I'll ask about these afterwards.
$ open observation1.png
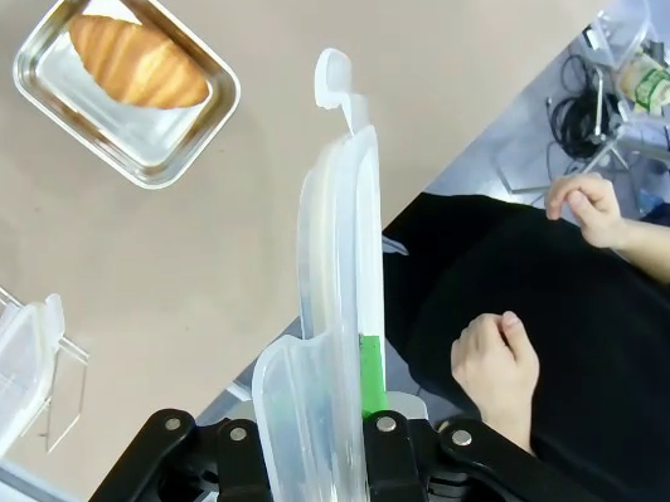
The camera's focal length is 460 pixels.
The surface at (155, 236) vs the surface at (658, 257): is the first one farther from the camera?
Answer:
No
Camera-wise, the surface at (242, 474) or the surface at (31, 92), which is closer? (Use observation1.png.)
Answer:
The surface at (242, 474)
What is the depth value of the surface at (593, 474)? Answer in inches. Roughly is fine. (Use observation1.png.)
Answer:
17in
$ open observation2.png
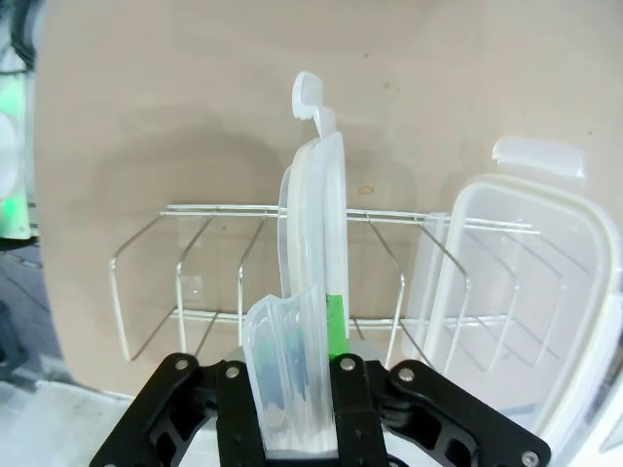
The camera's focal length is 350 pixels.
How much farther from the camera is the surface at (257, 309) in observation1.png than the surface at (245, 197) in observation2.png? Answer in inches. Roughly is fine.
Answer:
10in
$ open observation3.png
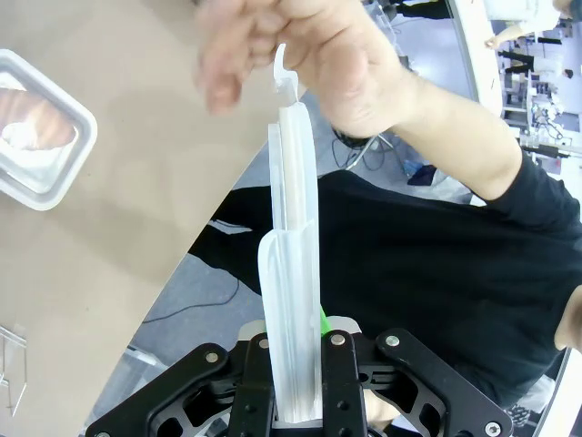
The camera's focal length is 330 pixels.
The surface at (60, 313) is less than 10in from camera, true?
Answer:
No
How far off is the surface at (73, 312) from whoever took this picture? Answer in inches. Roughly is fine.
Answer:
16in
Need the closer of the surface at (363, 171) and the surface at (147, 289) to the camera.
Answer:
The surface at (147, 289)
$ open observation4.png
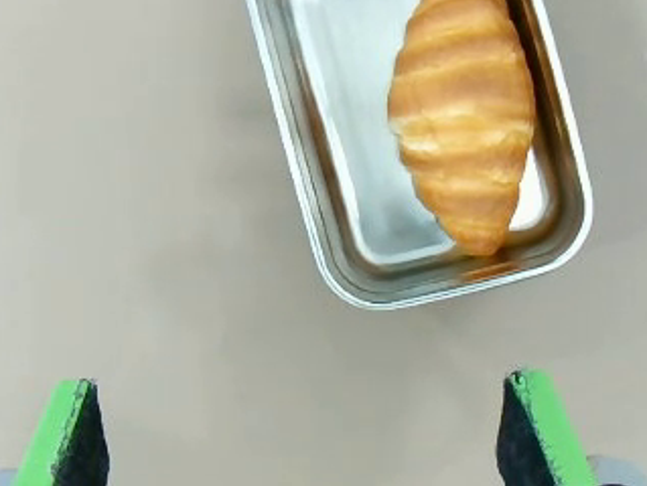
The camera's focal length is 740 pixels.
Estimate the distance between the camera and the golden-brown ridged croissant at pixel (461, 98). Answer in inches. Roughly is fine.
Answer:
13in
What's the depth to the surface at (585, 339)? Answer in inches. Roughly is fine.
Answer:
15in
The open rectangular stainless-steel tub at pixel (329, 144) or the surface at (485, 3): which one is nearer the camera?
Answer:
The surface at (485, 3)
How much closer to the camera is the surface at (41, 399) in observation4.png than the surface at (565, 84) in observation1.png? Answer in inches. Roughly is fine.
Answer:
54in
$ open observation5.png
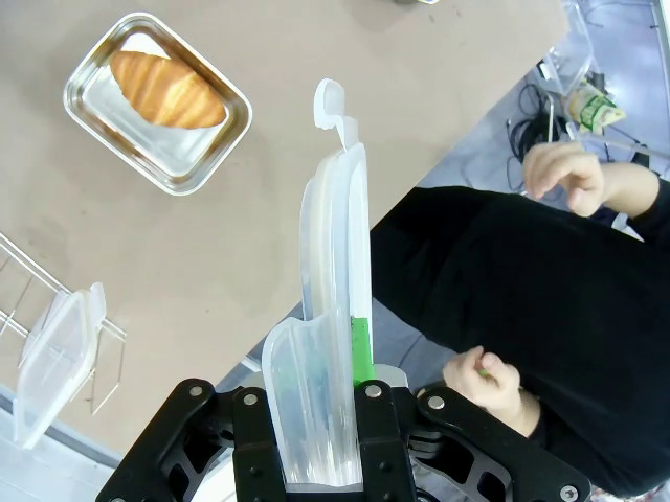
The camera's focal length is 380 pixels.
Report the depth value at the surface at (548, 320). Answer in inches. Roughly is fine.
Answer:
20in
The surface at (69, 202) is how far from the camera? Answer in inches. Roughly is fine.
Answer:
14in
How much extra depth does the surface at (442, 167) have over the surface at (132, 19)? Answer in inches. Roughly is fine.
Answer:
55in
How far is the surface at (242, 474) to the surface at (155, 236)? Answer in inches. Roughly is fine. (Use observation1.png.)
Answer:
15in
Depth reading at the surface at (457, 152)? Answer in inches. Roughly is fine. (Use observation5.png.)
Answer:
67in
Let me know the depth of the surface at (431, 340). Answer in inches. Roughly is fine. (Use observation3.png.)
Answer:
18in
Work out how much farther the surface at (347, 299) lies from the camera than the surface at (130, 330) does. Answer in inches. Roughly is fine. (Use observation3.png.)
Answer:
3in
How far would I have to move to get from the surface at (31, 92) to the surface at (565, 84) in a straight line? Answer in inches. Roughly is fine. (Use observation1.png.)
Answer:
81in
